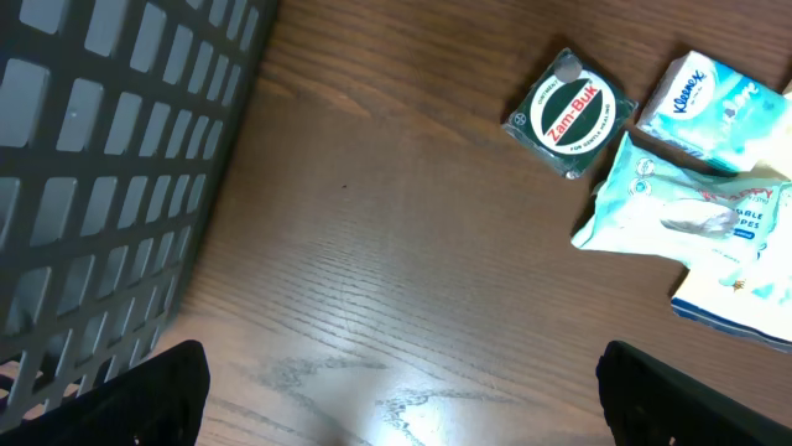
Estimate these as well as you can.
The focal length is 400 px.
do i go right to grab the pale teal wipes pouch at <677, 214>?
Answer: Yes
What depth does the camera see the pale teal wipes pouch at <677, 214> at (inches)? Digits only.
Answer: 10.2
